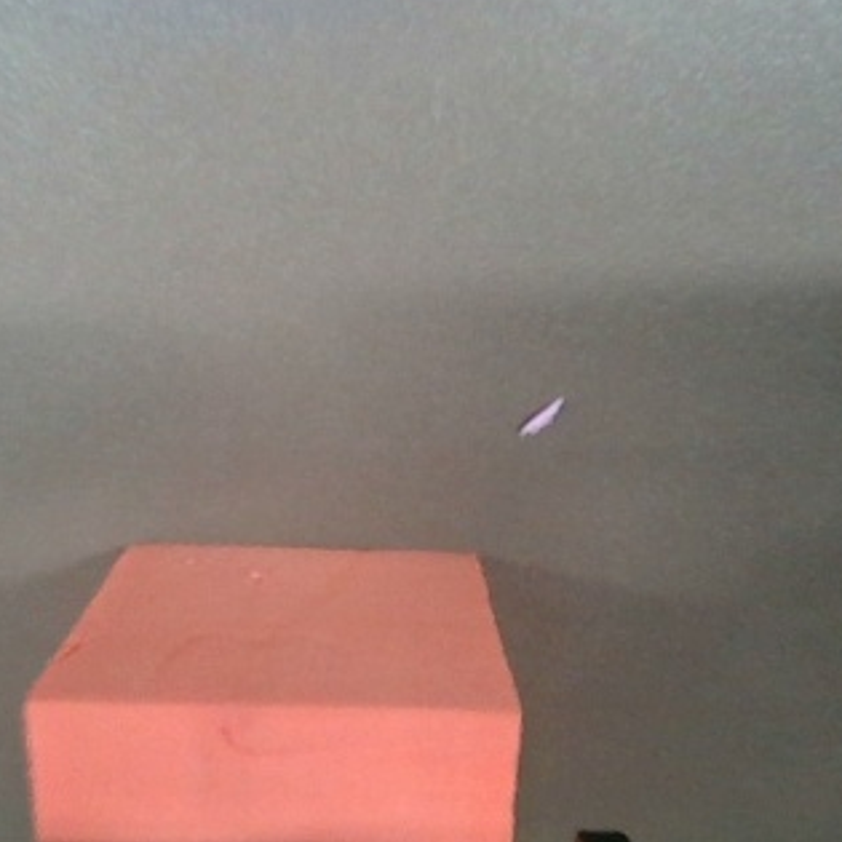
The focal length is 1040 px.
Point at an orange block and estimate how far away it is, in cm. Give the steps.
Pixel: (276, 733)
Endpoints: (36, 809), (512, 819)
Size in the image = sqrt((512 - 36)^2 + (819 - 809)^2) = 476 px
Actual size: about 5.9 cm
Depth = focal length * actual size / size in the image = 1040 * 5.9 / 476 = 12.9 cm
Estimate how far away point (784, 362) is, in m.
0.170
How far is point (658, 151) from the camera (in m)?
0.162
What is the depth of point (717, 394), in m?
0.172
